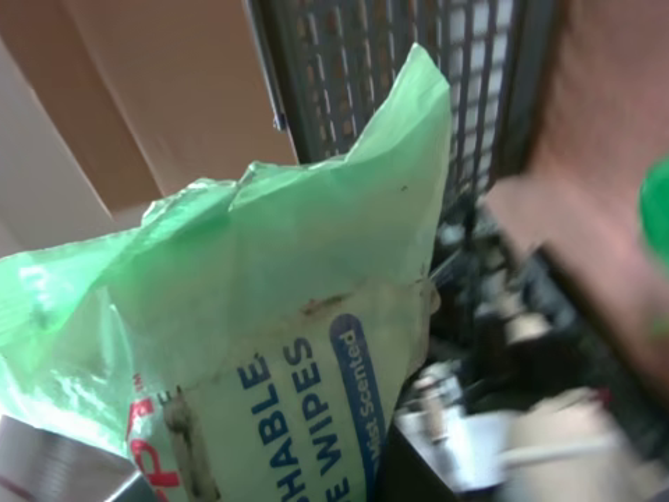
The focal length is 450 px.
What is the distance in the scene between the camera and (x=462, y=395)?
44.0 cm

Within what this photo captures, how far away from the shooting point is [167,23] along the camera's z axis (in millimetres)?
782

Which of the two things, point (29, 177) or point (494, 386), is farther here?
point (29, 177)

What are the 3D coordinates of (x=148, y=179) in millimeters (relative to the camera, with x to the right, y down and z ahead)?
(-423, -163, 990)

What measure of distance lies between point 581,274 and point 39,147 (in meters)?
2.467

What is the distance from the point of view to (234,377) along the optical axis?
60 mm

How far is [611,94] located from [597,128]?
3.5 centimetres

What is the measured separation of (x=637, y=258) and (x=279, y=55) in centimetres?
35.5

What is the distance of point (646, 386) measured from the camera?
43.5 cm

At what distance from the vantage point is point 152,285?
2.33 inches

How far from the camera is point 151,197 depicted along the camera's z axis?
3.362ft

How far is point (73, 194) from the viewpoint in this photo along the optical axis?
93.08 inches

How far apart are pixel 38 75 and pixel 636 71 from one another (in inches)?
35.90

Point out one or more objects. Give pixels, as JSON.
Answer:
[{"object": "pack", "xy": [271, 321]}]

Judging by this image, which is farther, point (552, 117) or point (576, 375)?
point (552, 117)

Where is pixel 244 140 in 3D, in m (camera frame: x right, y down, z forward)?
(-0.197, -0.240, 0.967)

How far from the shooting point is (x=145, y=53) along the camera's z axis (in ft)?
2.652

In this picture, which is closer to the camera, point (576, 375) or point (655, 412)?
point (655, 412)
